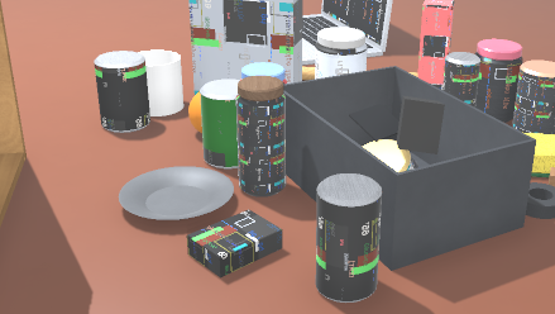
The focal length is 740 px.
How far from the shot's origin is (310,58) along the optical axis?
4.781ft

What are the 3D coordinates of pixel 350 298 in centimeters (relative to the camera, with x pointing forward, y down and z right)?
(76.0, 14.6, 7.6)

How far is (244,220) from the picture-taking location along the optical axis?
2.856 feet

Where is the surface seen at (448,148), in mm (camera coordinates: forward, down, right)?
(998, -11, 236)

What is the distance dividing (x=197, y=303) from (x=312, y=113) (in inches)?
11.01

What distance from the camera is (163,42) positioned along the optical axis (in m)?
1.593

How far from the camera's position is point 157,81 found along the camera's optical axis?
1200 mm

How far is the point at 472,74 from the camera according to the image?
1069 millimetres

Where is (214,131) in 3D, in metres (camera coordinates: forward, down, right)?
(1.027, -0.036, -0.085)

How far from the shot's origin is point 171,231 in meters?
0.905

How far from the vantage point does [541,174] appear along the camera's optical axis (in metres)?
1.010

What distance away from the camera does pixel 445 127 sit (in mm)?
994

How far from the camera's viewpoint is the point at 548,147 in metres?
1.015
